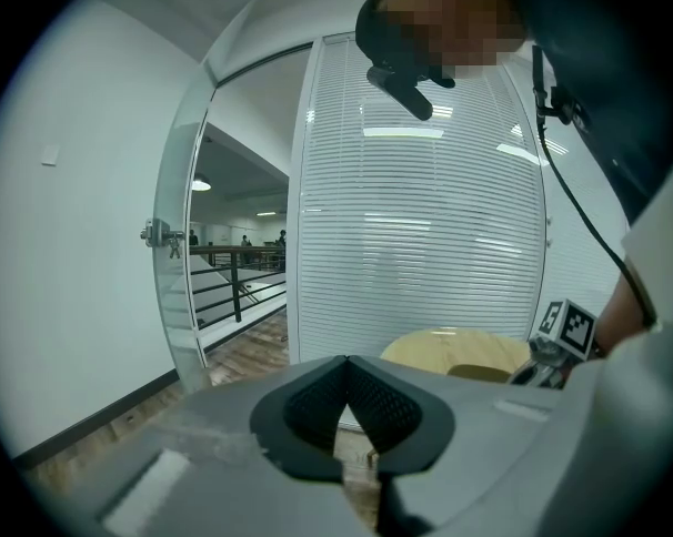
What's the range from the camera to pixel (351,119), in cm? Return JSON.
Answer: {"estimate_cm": 58.9}
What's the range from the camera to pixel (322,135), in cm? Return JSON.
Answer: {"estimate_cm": 62.5}
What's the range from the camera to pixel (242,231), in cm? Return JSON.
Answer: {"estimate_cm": 367.1}
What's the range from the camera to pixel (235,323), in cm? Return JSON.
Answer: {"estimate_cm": 160.6}
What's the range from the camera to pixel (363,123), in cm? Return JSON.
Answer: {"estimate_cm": 58.1}
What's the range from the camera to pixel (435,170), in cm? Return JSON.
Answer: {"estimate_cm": 54.0}
